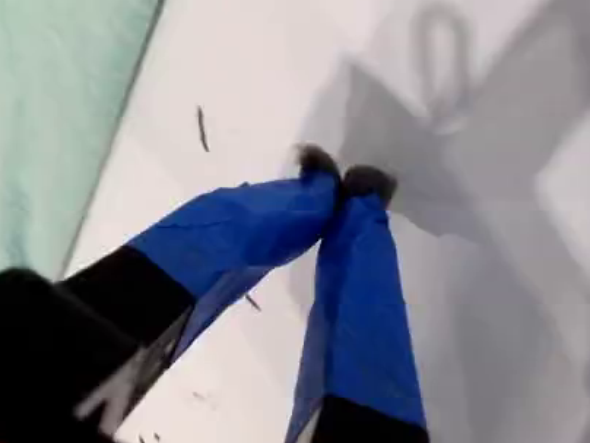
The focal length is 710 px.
Question: Please give distance of the spot at pixel x=561, y=157 from the spot at pixel x=95, y=54. Report lengths in cm. Number only.
Answer: 12.4

Question: Please give distance of the spot at pixel x=517, y=101 from the spot at pixel x=479, y=329. Report lengths in cm. Number only.
Answer: 5.3

Question: Please give distance of the spot at pixel x=580, y=133 from the spot at pixel x=411, y=205. Report lengths in cm. Number only.
Answer: 4.1

Question: How much farther from the viewer is the spot at pixel x=95, y=54 than the spot at pixel x=411, y=205, in cm? Number only.
Answer: 3.8

Question: Give me the depth of the spot at pixel x=327, y=123. Report lengths in cm. Number only.
Answer: 16.2

